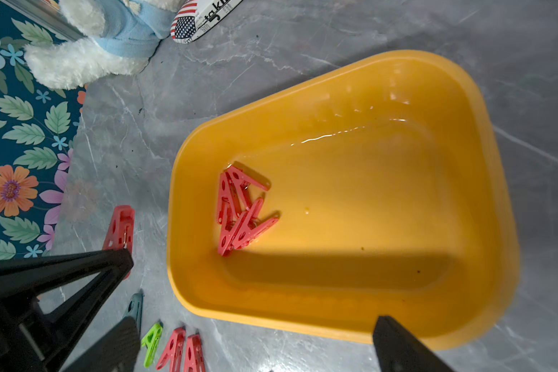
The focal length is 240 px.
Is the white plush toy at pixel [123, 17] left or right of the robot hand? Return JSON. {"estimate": "left"}
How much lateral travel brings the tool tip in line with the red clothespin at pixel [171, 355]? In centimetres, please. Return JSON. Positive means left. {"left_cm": 9}
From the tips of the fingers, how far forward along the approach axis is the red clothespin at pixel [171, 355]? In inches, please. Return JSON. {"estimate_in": 4}
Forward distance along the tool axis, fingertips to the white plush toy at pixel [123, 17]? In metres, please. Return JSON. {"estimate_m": 0.35}
